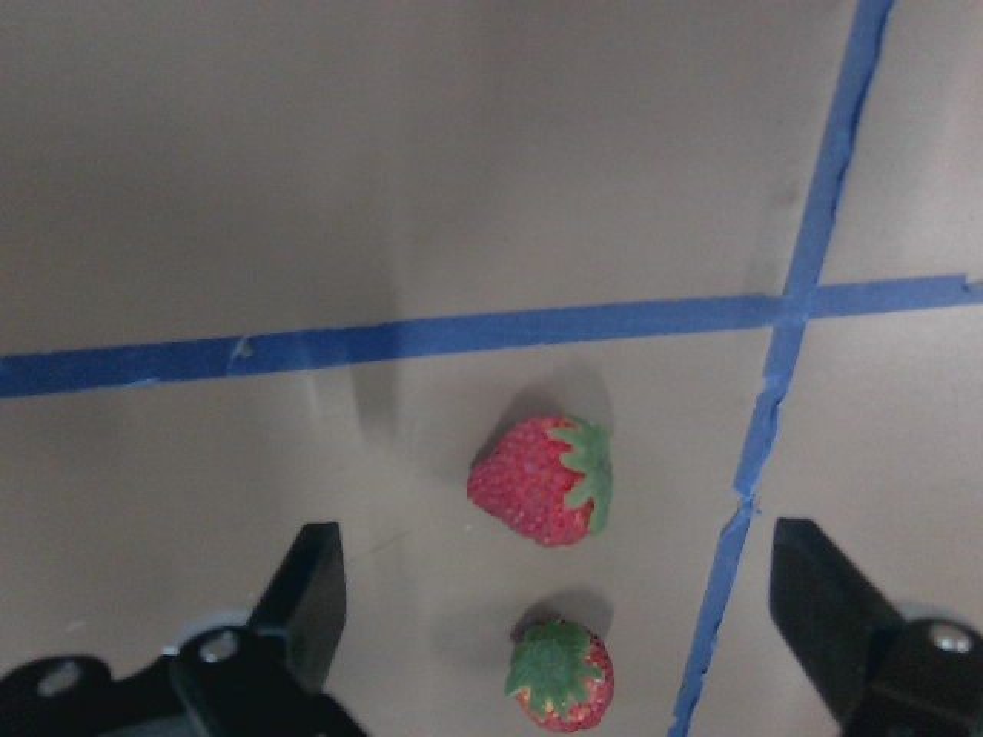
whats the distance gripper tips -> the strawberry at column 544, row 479 1.4 cm
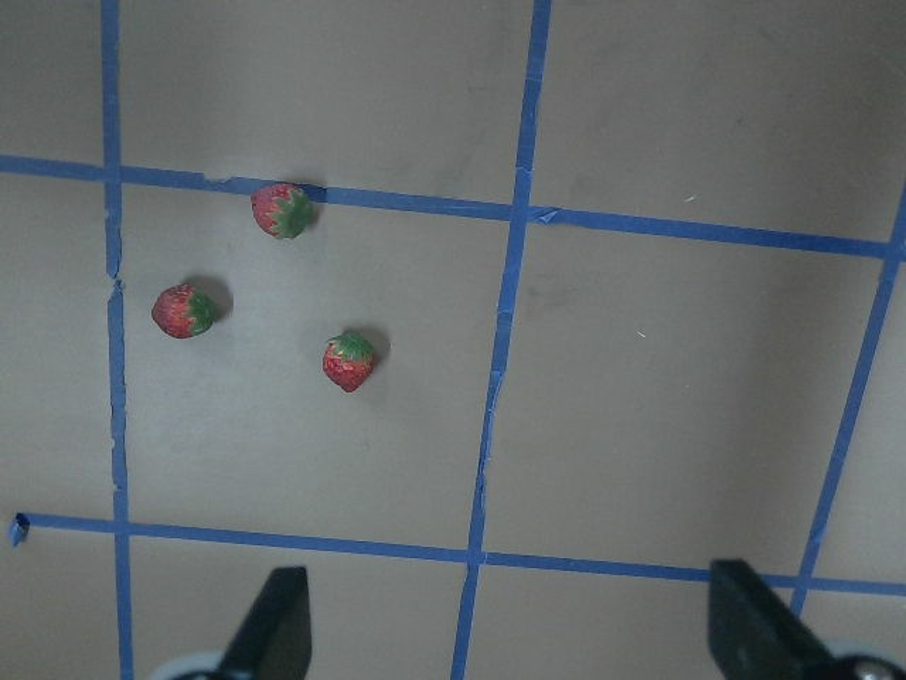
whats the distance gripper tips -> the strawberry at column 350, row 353 24.8 cm
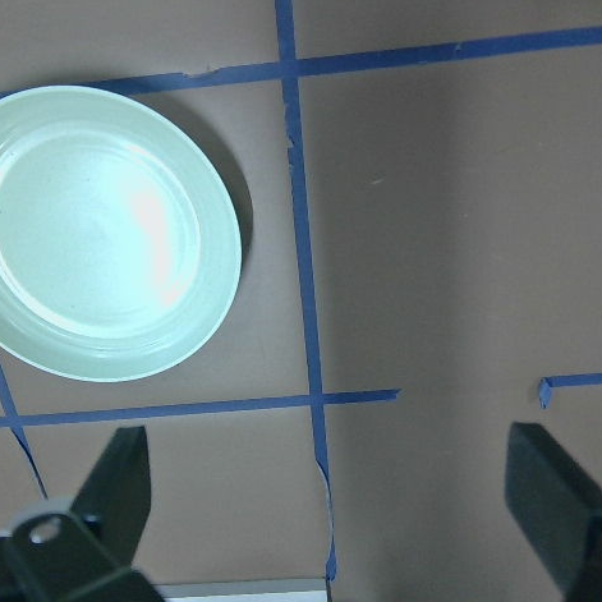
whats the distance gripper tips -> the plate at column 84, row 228 28.4 cm
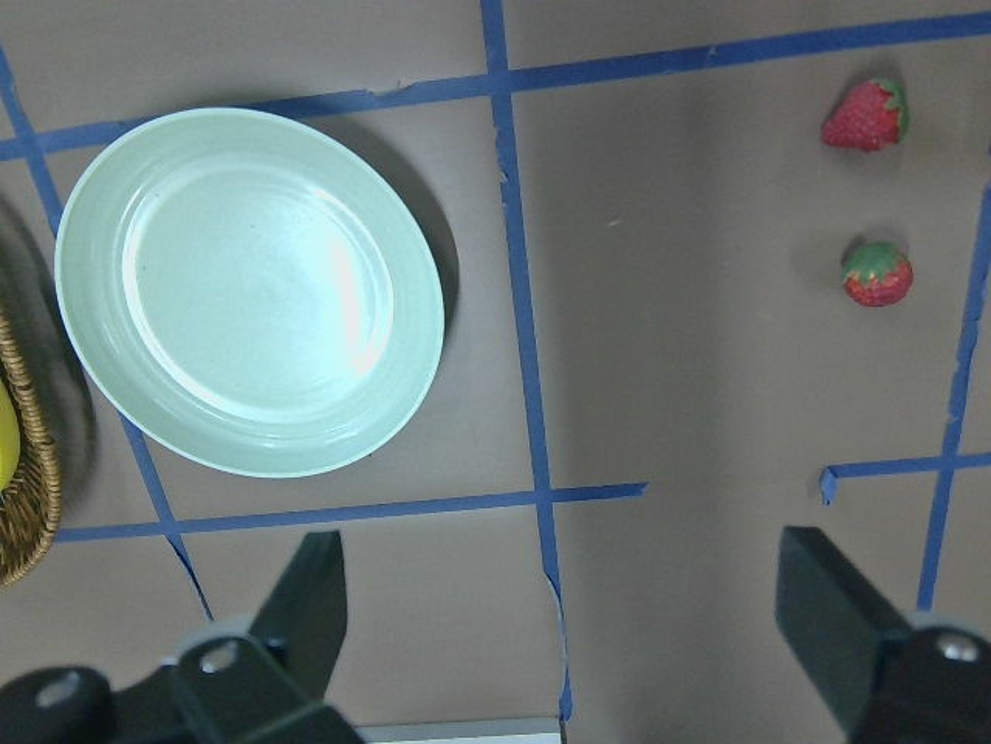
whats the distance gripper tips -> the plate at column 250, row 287 27.8 cm
